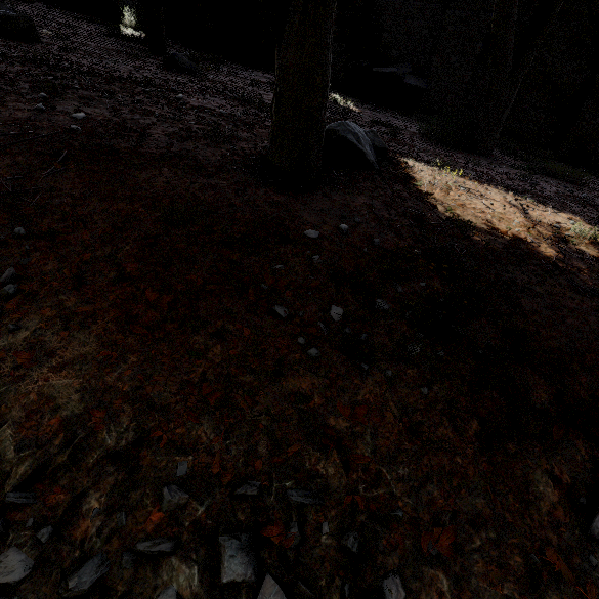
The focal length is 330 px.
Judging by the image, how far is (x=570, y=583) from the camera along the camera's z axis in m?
1.38

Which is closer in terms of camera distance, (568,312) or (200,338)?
(200,338)

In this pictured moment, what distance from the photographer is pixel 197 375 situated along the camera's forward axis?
71.6 inches

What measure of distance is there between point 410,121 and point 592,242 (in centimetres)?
742

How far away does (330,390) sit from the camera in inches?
72.8

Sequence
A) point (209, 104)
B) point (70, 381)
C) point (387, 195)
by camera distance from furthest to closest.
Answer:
point (209, 104)
point (387, 195)
point (70, 381)

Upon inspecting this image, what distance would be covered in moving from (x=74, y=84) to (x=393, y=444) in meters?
6.09

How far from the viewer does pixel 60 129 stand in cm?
342

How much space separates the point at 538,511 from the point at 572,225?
4468mm

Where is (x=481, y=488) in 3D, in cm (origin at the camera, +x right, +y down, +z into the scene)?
(93, 97, 161)

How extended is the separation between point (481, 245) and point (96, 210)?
137 inches

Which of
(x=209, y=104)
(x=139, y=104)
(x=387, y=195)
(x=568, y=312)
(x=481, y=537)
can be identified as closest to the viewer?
(x=481, y=537)

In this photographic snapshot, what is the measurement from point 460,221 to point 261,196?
214cm

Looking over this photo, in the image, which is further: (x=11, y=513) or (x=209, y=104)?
(x=209, y=104)

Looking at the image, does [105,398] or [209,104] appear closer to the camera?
[105,398]

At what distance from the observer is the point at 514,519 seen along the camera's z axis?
5.06ft

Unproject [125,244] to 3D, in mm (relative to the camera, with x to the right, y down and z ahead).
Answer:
(-1238, -389, 2388)

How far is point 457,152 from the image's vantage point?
7.41 m

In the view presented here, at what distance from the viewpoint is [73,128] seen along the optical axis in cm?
345

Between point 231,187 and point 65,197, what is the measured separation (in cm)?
132

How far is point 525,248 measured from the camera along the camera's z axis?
3445 millimetres

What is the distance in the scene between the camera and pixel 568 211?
515cm

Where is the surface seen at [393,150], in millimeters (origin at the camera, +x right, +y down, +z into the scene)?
(1661, -2610, 5796)
